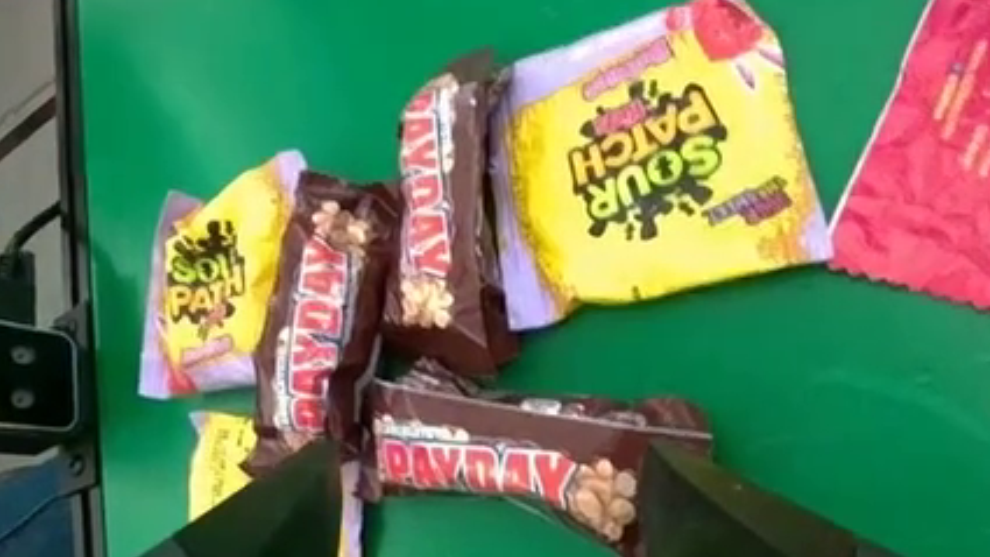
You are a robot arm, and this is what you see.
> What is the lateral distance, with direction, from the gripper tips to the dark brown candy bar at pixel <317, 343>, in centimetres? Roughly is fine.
left: 4
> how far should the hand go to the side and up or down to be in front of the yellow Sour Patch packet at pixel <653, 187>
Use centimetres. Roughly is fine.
right: 5, up: 3
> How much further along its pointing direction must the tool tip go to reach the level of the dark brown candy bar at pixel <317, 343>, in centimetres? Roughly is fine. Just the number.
10
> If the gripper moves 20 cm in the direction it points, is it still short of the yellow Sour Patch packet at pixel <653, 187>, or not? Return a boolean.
false
